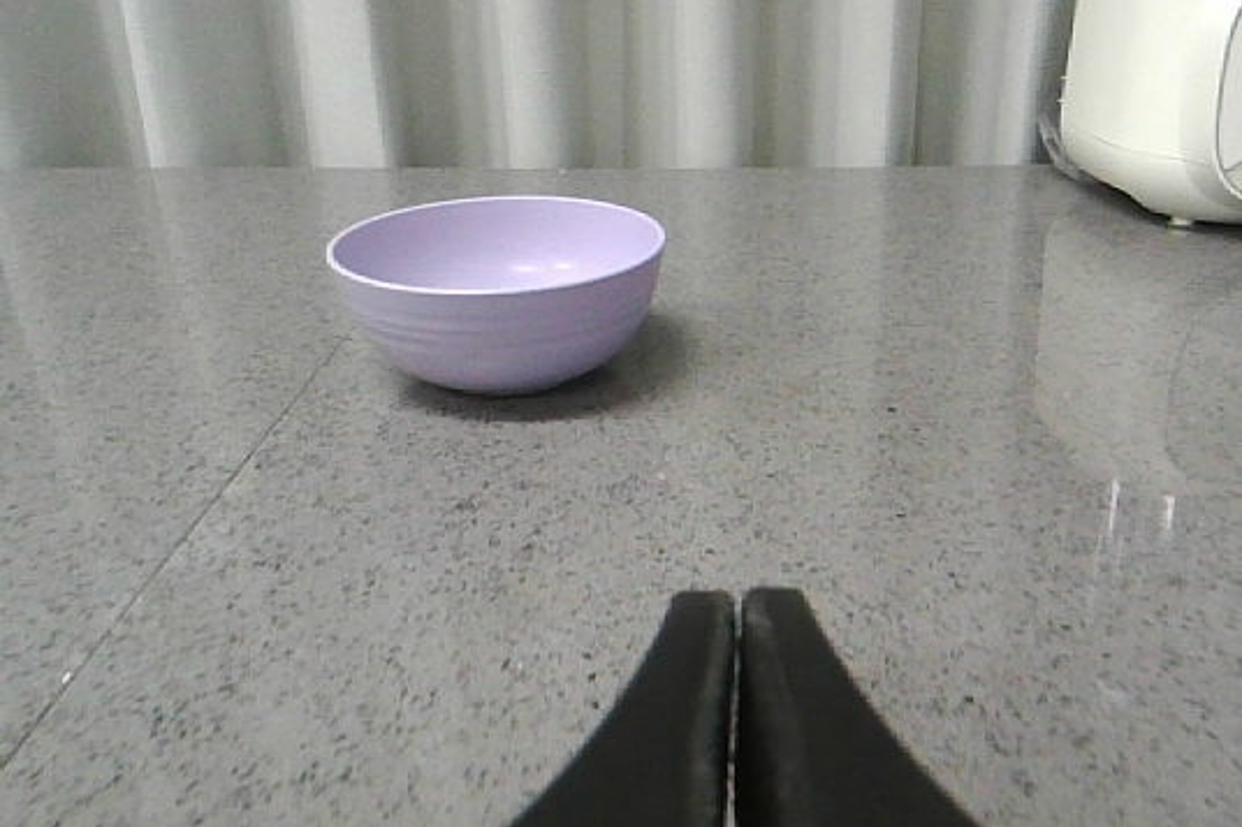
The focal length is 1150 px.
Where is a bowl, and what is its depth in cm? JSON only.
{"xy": [492, 295], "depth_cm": 40.6}
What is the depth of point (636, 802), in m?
0.077
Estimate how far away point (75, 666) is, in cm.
30.6
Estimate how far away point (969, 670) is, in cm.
30.4
